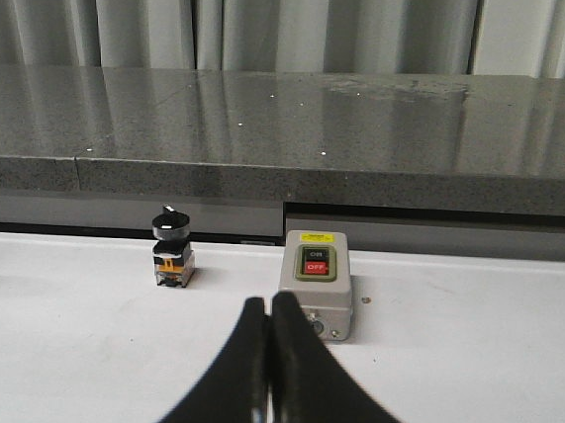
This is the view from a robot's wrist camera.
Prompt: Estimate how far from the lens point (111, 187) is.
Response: Its depth is about 517 mm.

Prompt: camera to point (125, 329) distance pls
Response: It's 408 mm away.

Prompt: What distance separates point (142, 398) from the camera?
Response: 343 mm from the camera.

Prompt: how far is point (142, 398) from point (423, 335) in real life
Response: I'd say 226 mm.

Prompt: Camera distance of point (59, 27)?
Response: Roughly 1007 mm from the viewpoint.

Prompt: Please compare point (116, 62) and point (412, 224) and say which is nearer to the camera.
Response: Should be point (412, 224).

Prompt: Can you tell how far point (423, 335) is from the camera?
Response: Point (423, 335) sits about 410 mm away.

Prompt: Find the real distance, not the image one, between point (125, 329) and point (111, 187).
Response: Roughly 174 mm.

